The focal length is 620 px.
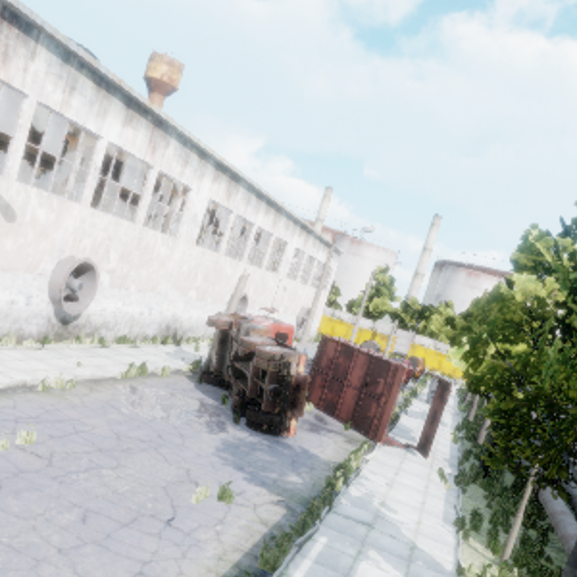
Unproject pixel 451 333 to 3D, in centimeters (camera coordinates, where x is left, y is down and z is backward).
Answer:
(-778, 229, -3000)

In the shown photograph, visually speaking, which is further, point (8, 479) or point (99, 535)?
point (8, 479)

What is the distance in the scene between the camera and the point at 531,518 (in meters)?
18.1

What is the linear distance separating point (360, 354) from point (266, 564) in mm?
15818

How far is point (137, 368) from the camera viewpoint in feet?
72.4

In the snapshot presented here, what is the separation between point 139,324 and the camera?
2939 centimetres

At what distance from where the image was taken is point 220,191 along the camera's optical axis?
33.8 meters

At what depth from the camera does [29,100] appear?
62.7 feet

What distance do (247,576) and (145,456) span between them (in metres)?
5.58

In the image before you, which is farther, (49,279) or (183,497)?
(49,279)

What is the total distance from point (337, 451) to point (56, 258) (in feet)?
40.0

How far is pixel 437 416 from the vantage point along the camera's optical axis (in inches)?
912

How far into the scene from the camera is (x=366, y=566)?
11.7 meters

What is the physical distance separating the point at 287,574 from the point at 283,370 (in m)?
9.31

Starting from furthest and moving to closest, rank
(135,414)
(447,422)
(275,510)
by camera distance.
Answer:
1. (447,422)
2. (135,414)
3. (275,510)

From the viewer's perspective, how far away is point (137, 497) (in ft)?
37.9

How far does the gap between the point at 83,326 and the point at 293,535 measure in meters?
16.3

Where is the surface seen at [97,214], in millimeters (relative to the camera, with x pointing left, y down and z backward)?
(7496, -2806, -23885)

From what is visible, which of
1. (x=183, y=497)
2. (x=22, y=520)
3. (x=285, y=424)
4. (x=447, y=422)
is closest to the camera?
(x=22, y=520)

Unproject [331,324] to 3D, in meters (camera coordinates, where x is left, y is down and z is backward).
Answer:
(-5.45, 4.89, -80.06)

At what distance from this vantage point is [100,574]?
335 inches

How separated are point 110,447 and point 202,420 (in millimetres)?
5228

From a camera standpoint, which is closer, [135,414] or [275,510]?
[275,510]
